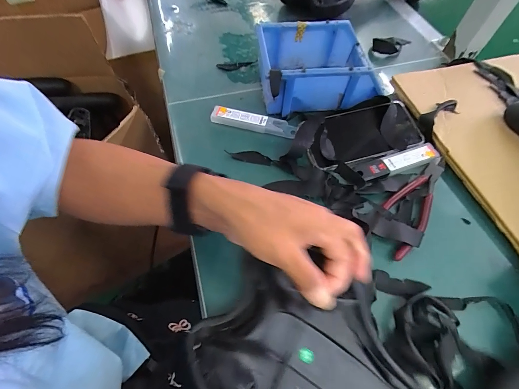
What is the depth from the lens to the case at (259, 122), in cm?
40.0
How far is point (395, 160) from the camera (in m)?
0.361
